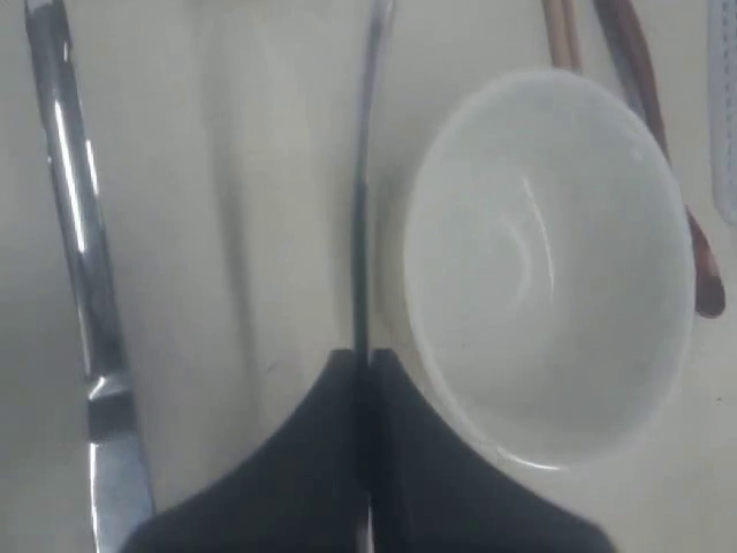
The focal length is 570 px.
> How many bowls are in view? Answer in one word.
One
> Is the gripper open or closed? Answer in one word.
Closed
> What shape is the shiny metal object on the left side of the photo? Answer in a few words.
Long and narrow
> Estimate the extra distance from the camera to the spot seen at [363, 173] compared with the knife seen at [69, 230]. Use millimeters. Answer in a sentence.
How much farther the spot seen at [363, 173] is than the knife seen at [69, 230] from the camera: 49 mm.
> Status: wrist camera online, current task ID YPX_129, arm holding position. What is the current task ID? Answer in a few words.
YPX_129
